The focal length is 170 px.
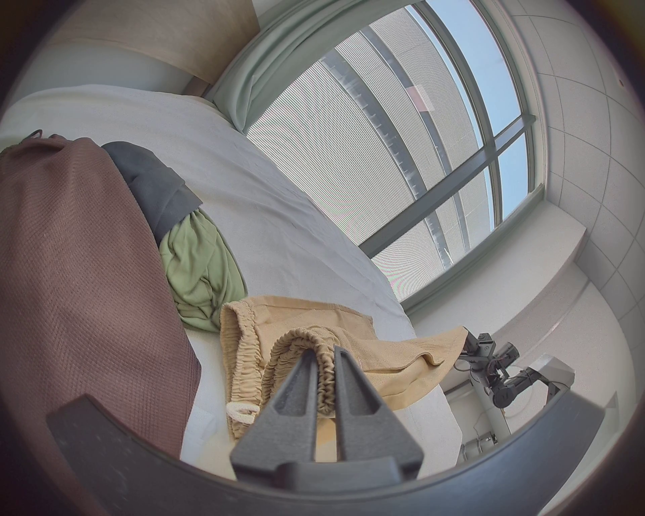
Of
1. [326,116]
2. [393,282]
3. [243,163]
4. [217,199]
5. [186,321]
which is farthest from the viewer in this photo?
[393,282]

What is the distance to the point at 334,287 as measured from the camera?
480 millimetres

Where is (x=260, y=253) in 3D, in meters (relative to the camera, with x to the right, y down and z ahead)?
(-0.110, -0.009, 0.302)

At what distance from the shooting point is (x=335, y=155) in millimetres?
1039

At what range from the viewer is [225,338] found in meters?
0.15

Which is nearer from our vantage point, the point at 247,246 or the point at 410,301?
the point at 247,246

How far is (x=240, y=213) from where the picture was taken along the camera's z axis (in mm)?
317

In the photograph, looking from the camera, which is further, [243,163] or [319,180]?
[319,180]

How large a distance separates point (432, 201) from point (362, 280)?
3.496 feet

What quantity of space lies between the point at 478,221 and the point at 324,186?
1805mm

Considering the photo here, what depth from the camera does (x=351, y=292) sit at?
1.855 feet

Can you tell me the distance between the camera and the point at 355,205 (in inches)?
51.51

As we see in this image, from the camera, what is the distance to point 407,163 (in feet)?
3.79

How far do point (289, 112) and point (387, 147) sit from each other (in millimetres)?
696

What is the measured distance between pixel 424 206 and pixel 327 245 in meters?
1.12

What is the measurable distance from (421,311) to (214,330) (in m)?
2.29

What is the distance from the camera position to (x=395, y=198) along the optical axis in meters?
1.33

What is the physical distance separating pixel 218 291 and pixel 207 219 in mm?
112

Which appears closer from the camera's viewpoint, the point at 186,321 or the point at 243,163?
the point at 186,321

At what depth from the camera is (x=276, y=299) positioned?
9.60 inches

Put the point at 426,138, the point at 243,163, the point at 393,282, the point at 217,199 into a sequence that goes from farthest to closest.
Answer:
the point at 393,282 > the point at 426,138 > the point at 243,163 > the point at 217,199

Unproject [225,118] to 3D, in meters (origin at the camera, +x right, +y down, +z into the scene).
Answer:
(-0.473, -0.689, 0.644)

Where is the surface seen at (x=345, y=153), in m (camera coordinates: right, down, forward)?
(0.153, -0.693, 1.039)
